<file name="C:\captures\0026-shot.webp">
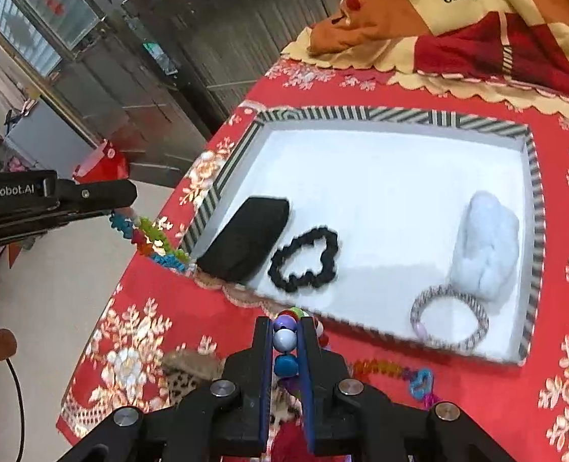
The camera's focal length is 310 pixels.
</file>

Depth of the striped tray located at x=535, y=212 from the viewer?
19.9 centimetres
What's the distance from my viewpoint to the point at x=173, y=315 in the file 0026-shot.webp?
31.9 centimetres
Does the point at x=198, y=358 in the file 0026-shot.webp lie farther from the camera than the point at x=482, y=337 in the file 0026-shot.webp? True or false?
True
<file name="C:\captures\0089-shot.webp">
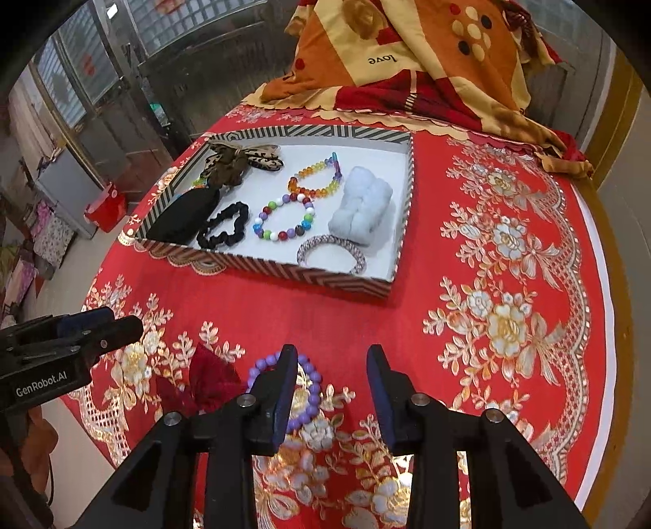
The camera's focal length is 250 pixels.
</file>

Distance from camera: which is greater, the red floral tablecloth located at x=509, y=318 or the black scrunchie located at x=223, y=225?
The black scrunchie
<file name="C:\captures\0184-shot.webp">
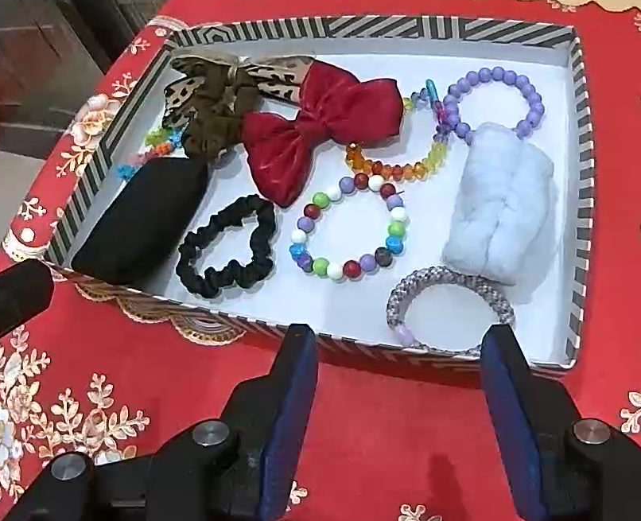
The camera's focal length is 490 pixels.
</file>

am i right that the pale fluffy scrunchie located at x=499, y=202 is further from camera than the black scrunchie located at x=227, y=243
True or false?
False
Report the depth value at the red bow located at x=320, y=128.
30.6 centimetres
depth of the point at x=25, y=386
30.7 centimetres
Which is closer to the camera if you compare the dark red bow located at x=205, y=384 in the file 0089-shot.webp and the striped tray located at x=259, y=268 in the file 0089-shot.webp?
The dark red bow
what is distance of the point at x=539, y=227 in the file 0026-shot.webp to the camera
18.7 centimetres
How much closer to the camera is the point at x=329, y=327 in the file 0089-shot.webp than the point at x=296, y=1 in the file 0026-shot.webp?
42.8 centimetres
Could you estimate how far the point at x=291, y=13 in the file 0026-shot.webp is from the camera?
68.6 centimetres
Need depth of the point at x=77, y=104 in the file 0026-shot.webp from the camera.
182.3 centimetres
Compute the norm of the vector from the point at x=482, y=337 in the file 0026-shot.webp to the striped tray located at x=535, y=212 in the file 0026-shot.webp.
11.5 centimetres
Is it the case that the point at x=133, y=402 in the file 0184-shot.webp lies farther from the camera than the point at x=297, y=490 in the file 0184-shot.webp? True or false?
True
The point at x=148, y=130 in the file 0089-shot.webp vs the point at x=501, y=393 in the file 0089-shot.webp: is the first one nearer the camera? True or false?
False
